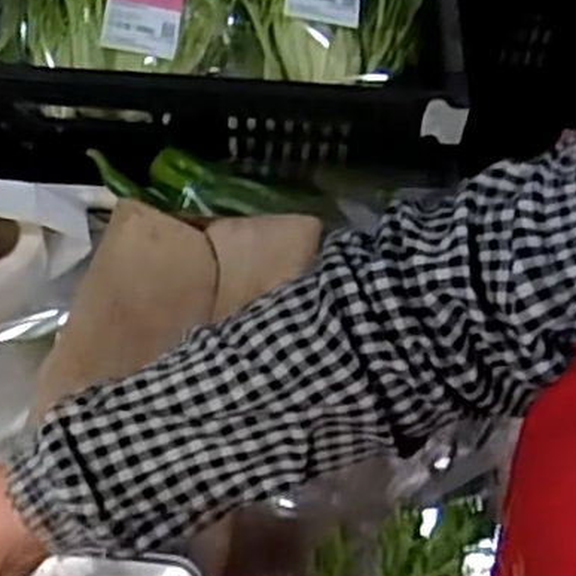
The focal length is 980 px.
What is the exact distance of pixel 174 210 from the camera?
0.726 meters

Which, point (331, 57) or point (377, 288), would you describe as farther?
point (331, 57)

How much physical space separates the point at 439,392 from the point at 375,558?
22.8 centimetres

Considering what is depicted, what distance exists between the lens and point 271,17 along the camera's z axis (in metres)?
0.752

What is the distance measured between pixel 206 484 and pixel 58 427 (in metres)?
0.069

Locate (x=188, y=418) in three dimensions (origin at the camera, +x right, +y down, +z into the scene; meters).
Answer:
(-0.043, 0.056, 0.430)

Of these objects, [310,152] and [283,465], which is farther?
[310,152]

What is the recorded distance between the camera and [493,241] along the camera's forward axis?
411mm

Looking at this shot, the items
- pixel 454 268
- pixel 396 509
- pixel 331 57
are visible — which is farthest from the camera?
pixel 331 57

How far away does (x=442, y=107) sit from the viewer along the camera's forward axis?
0.723 metres

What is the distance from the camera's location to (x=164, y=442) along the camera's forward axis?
1.410ft

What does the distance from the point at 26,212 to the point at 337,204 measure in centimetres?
23.0

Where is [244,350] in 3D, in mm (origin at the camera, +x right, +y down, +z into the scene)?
(-19, 27, 435)

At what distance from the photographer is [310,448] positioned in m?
0.441

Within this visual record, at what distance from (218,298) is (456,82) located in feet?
0.786

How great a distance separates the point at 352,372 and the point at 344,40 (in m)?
0.405

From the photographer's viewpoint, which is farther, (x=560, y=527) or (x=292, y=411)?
(x=292, y=411)

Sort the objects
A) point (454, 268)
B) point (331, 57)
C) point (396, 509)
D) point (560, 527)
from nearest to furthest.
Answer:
point (560, 527), point (454, 268), point (396, 509), point (331, 57)

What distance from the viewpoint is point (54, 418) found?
1.405 feet

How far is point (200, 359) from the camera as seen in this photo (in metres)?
0.440

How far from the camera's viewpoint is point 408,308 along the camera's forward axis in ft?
1.385

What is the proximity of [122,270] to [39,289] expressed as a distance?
71 mm

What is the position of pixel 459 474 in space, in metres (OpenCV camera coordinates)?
(0.105, 0.113, 0.625)
